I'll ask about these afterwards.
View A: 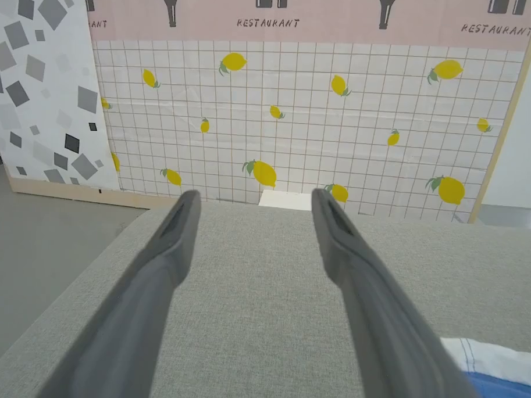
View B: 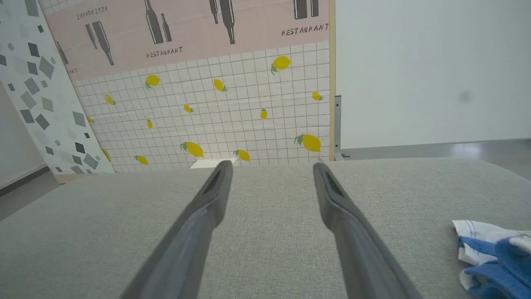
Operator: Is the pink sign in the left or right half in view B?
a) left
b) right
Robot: a
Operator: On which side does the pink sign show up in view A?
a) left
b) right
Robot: b
